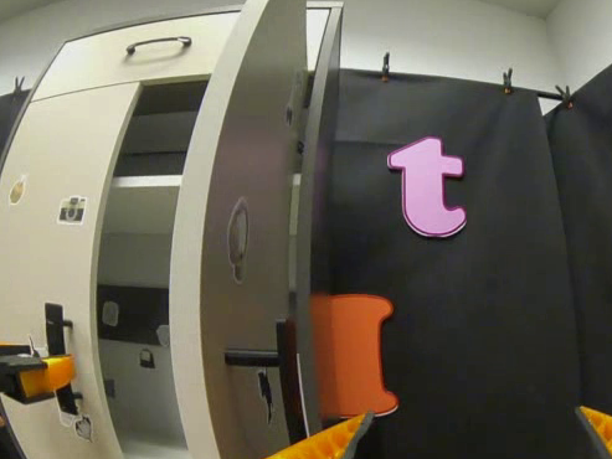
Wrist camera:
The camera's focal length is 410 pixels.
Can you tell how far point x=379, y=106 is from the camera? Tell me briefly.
That's 1.099 m.
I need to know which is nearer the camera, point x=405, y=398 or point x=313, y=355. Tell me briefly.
Point x=313, y=355 is nearer the lens.
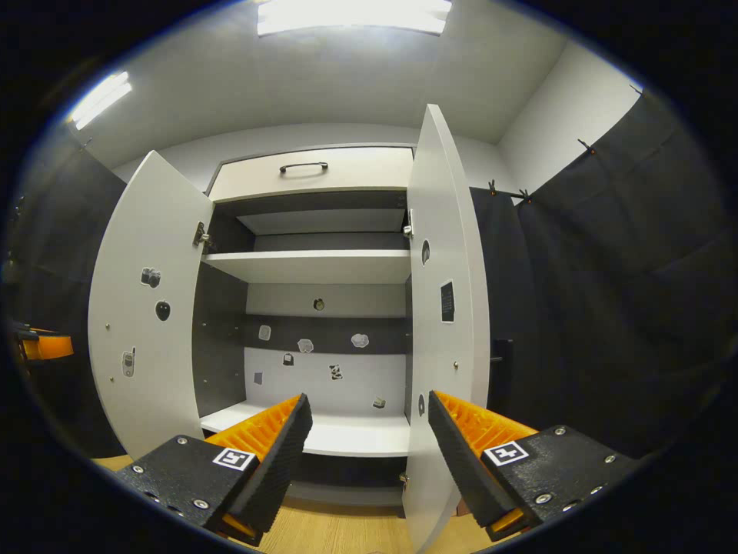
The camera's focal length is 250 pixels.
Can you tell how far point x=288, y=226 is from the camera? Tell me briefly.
That's 0.732 m.
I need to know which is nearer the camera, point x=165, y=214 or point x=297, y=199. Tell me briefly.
Point x=165, y=214 is nearer the lens.
